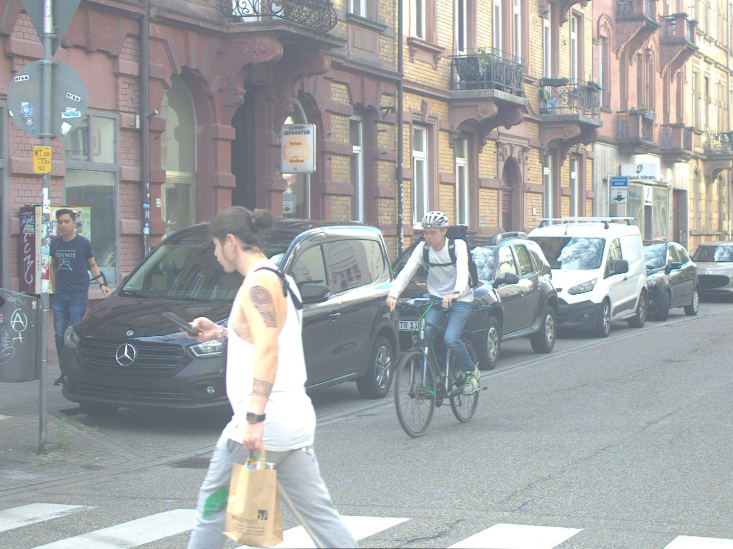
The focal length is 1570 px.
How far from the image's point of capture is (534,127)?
3654cm

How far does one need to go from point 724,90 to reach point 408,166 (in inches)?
1292

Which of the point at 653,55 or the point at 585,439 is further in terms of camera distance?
the point at 653,55

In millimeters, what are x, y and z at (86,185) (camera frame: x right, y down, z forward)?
(-3481, -1107, 19497)

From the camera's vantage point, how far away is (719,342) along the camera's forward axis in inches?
927

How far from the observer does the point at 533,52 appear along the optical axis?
37315 mm

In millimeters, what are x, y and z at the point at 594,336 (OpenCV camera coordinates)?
(3651, 990, 25148)

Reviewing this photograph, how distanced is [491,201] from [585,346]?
10875 mm

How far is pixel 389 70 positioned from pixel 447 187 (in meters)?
4.08

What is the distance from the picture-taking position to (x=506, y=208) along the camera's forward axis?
34.8 metres

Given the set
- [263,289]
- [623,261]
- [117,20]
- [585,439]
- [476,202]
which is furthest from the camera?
[476,202]

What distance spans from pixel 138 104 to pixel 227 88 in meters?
2.26

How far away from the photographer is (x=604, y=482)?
402 inches

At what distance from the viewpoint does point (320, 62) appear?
79.0ft

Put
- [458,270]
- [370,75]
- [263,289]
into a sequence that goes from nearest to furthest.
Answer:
[263,289] < [458,270] < [370,75]

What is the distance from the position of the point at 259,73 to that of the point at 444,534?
50.5 ft

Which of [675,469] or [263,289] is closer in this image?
[263,289]

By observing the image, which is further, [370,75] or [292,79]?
[370,75]

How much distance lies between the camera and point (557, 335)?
21.5m

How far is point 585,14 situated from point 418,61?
12.2 metres

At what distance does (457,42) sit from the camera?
104ft

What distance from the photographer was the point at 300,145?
24295mm

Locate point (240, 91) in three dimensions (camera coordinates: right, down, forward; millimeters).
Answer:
(-1819, -2630, 22709)
